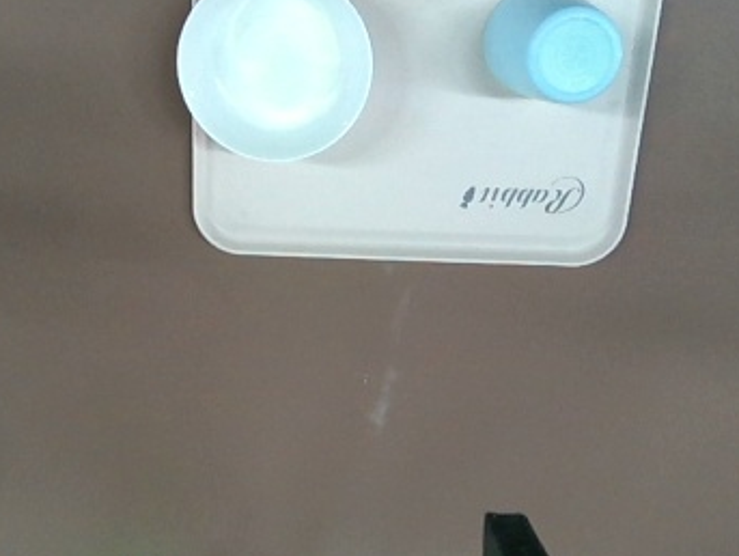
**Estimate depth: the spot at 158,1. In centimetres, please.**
Depth: 53.5 centimetres.

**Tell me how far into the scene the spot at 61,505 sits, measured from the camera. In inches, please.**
Depth: 26.5 inches.

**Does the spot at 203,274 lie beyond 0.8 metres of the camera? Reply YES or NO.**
NO

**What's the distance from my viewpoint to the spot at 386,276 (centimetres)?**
The spot at 386,276 sits about 62.1 centimetres away.

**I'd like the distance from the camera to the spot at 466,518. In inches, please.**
That's 27.7 inches.

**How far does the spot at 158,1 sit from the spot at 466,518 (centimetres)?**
My estimate is 46.9 centimetres.

